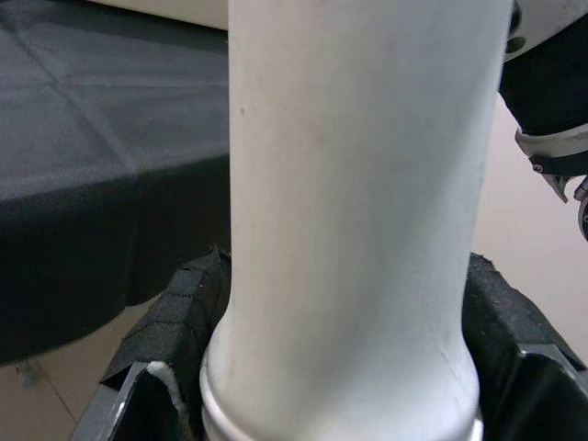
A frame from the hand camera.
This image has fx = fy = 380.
Input: Quick one: depth of the point at (12, 138)? Tell me briefly.
Output: Maybe 20.0 centimeters.
Input: depth of the point at (261, 232)
Answer in a sentence.
Output: The camera is 5.7 centimeters from the point at (261, 232).
Input: Of the point at (28, 84) and the point at (314, 421), which one is farther from the camera? Answer in a sentence.
Output: The point at (28, 84) is deeper.
Input: How do the point at (28, 199) and the point at (197, 284) compare, which is closer to the camera? Answer in a sentence.
Output: I'd say the point at (197, 284).
Input: Roughly how far is the point at (197, 284) from the point at (314, 421) in the actual scene? Tell me briefly.
Output: Looks like 3.5 centimeters.
Input: How far does the camera sit from the point at (111, 391)? Tell me briefly.
Output: 5.7 centimeters.
